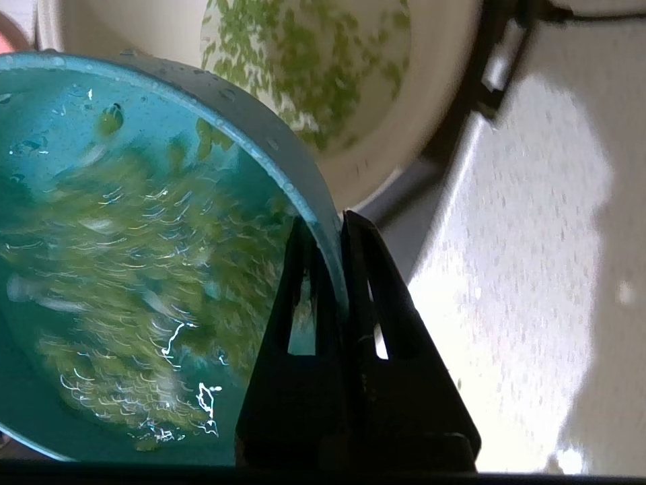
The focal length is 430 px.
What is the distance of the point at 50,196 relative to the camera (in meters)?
0.145

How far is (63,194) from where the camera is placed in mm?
145

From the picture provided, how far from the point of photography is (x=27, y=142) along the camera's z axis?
13.2 cm

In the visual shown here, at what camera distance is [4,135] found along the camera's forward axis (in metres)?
0.125

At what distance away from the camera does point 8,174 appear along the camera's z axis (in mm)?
136
